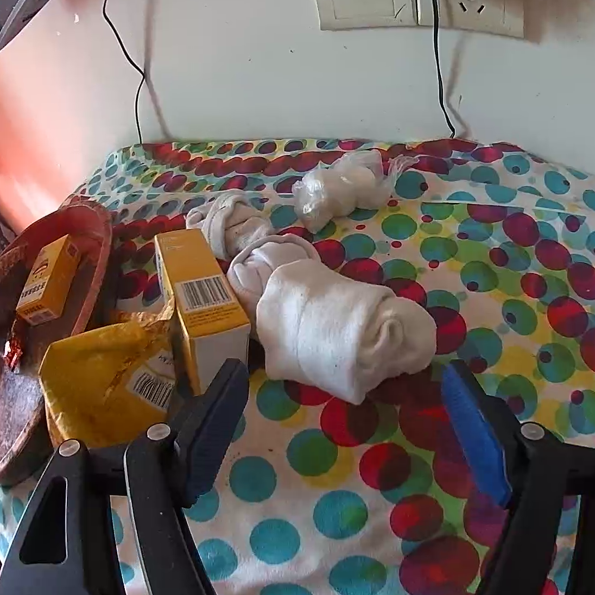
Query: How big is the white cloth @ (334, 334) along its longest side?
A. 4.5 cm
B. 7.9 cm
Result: B
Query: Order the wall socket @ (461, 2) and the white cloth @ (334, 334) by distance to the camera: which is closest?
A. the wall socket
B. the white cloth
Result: B
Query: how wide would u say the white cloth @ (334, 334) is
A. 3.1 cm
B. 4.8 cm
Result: B
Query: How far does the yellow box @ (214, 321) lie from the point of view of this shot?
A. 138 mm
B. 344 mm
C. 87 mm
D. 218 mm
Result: A
